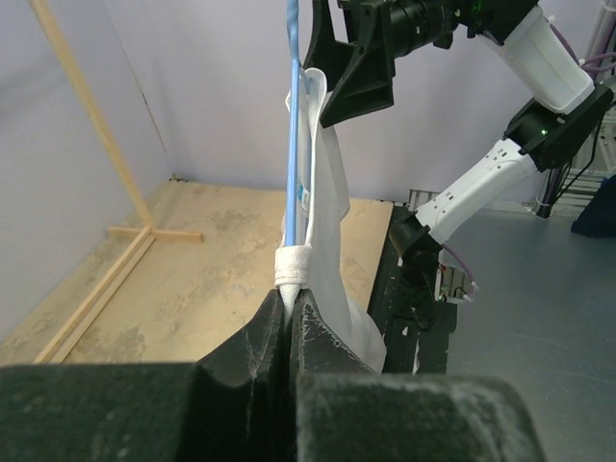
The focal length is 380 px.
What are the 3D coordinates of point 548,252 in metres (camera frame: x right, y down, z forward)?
(0.488, 0.038, 0.770)

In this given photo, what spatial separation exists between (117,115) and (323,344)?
3.556 ft

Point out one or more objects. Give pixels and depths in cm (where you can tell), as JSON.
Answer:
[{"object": "hanger wire", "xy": [292, 144]}, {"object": "cloth", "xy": [292, 270], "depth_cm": 13.7}]

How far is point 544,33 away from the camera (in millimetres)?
449

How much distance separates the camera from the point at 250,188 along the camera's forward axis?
3.533 feet

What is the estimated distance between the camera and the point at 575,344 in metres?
0.616

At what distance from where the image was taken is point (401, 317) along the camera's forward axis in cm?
69.2

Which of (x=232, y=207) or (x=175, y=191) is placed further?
(x=175, y=191)

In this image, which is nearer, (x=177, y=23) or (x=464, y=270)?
(x=464, y=270)

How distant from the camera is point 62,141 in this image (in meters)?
0.840

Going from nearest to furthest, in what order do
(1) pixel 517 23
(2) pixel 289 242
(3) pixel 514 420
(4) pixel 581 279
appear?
(3) pixel 514 420 → (2) pixel 289 242 → (1) pixel 517 23 → (4) pixel 581 279

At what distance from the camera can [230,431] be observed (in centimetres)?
5.0

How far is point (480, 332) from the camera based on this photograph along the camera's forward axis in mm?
650

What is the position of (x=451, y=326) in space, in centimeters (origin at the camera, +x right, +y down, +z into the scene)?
(24.7, 16.5, 66.4)

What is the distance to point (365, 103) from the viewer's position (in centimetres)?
39.5

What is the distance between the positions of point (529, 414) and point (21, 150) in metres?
1.039

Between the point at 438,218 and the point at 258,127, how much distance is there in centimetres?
57.1

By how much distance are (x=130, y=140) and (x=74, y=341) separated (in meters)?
0.562
